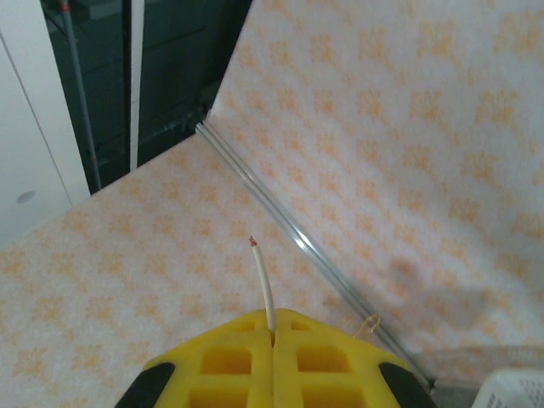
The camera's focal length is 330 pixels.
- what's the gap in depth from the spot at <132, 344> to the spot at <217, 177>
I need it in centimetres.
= 21.4
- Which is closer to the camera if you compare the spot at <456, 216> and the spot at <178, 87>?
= spot at <456, 216>
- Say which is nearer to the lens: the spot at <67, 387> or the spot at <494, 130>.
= spot at <494, 130>
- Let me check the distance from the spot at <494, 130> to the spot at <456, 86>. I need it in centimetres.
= 8.1
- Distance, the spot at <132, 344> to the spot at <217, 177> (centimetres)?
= 44.7
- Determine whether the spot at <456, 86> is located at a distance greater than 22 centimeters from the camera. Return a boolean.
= true
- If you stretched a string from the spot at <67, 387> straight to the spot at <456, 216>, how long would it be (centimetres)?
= 78.7
